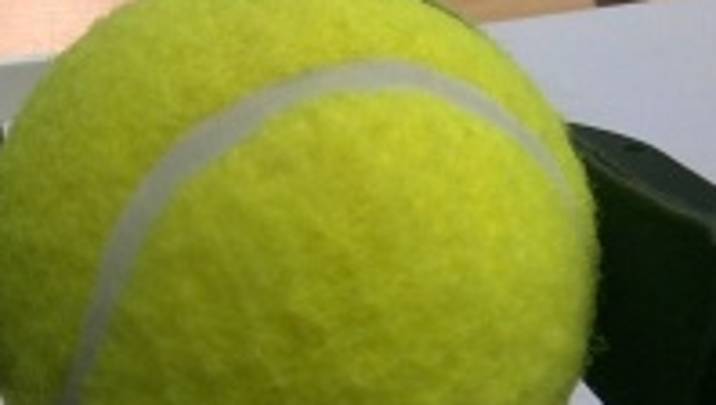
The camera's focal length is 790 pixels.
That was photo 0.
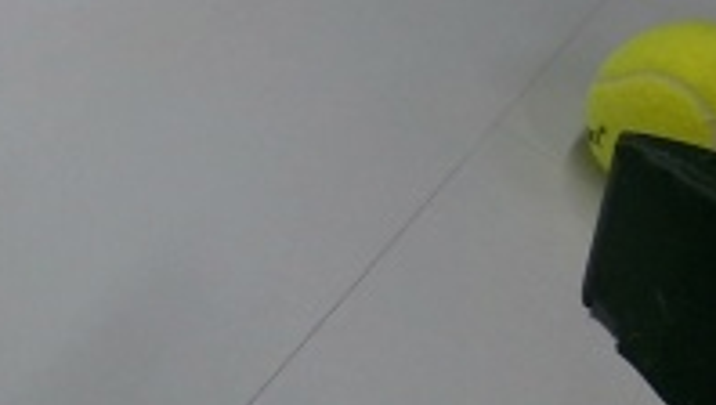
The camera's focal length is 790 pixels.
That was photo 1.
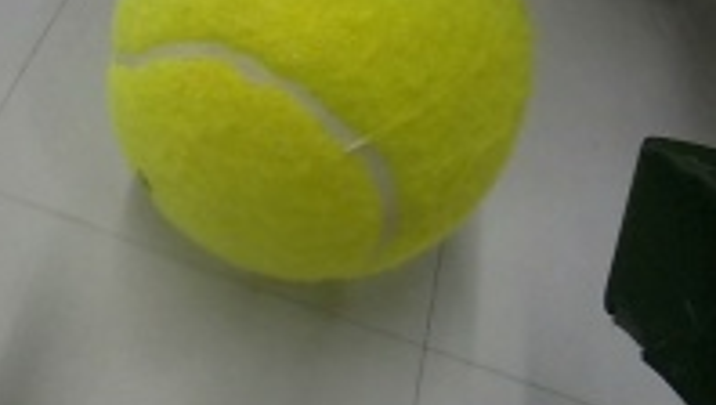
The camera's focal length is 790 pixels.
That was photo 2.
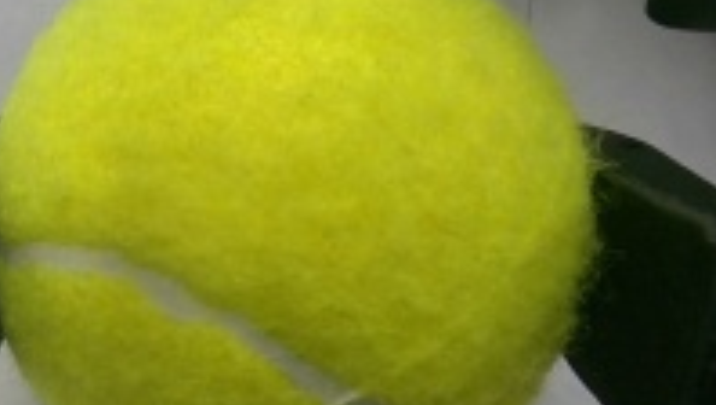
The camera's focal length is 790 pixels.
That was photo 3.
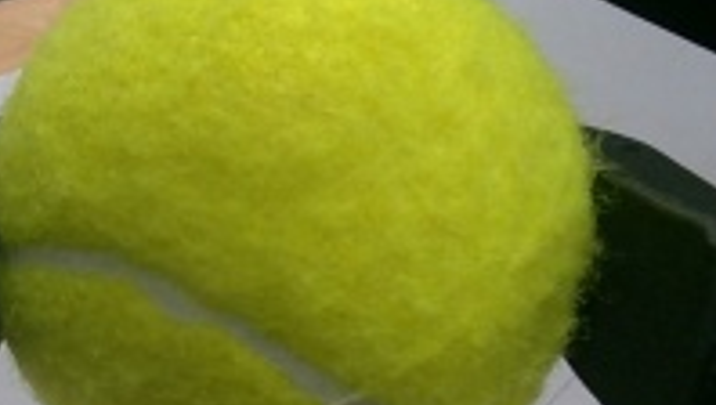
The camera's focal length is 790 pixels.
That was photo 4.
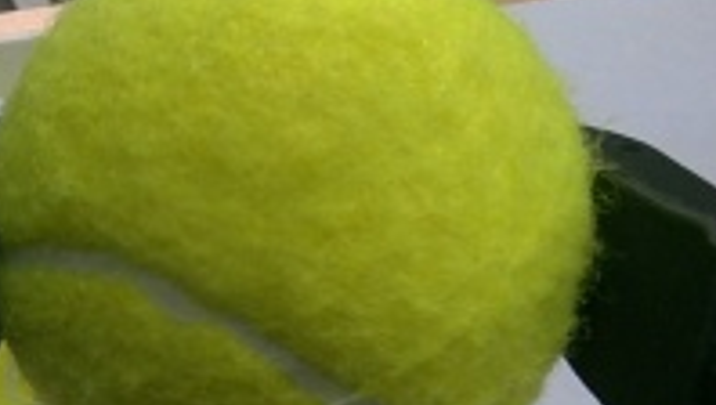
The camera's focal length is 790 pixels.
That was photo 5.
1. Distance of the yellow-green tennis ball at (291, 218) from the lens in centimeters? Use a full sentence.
In camera coordinates, the yellow-green tennis ball at (291, 218) has a depth of 5.8 centimeters.
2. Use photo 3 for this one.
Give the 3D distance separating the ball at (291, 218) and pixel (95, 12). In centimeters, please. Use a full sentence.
Measured point to point, the ball at (291, 218) and pixel (95, 12) are 2.5 centimeters apart.
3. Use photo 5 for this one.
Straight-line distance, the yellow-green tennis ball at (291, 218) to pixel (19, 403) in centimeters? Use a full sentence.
The yellow-green tennis ball at (291, 218) and pixel (19, 403) sit about 21.9 centimeters from each other.
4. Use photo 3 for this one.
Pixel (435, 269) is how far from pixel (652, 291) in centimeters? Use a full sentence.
In the real scene, pixel (652, 291) and pixel (435, 269) are separated by 2.5 centimeters, point to point.
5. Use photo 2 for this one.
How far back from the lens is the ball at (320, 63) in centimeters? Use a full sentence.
The distance between the lens and the ball at (320, 63) is 10.1 centimeters.
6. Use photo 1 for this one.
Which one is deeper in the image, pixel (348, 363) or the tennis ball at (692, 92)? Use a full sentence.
Of the tennis ball at (692, 92) and pixel (348, 363), the one farther from the camera is the tennis ball at (692, 92).
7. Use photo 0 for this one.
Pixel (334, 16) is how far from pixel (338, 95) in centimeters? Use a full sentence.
The straight-line distance between pixel (338, 95) and pixel (334, 16) is 1.1 centimeters.
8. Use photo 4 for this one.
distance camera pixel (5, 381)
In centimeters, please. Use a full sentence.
The camera's distance to pixel (5, 381) comes out to 25.5 centimeters.
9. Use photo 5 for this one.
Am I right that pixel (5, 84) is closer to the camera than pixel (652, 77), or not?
Yep
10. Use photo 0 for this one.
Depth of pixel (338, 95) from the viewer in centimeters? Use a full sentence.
The range from the camera to pixel (338, 95) is 6.8 centimeters.
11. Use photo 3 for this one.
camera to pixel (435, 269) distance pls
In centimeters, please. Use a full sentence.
Pixel (435, 269) sits 5.8 centimeters from the camera.
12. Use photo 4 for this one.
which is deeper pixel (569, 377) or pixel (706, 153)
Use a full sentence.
Between pixel (569, 377) and pixel (706, 153), the more distant from the lens is pixel (706, 153).
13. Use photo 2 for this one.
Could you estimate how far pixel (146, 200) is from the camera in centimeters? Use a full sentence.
The range from the camera to pixel (146, 200) is 14.7 centimeters.
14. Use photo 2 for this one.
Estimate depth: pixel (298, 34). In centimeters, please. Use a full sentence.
The camera is separated from pixel (298, 34) by 10.1 centimeters.
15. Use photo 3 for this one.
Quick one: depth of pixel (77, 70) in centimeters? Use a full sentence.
Pixel (77, 70) lies at roughly 6.0 centimeters from the camera.
